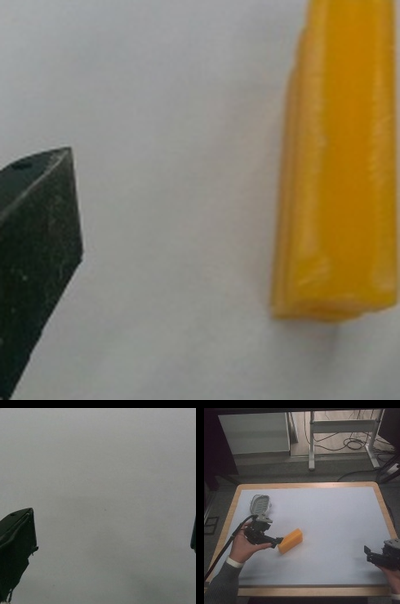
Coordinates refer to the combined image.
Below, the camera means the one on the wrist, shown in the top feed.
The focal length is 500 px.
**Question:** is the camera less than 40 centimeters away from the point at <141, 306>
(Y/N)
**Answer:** Y.

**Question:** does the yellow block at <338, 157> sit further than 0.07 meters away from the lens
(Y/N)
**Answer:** Y.

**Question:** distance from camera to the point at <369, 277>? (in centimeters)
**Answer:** The depth is 13.2 centimeters.

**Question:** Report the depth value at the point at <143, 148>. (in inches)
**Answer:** 8.8 inches.

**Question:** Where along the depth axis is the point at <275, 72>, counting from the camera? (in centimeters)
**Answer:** The point at <275, 72> sits about 23.3 centimeters away.

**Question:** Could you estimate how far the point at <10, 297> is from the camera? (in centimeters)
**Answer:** Close to 8.0 centimeters.

